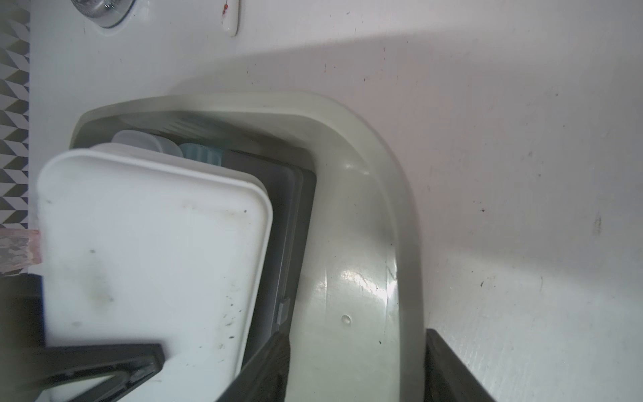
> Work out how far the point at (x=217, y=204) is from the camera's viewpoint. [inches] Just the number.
4.4
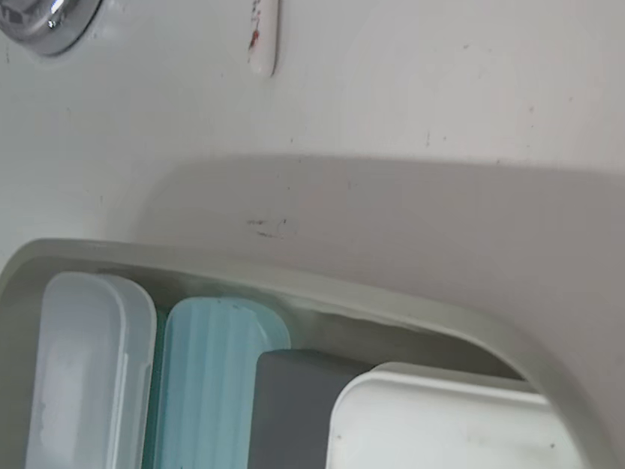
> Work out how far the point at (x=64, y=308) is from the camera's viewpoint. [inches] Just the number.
11.9
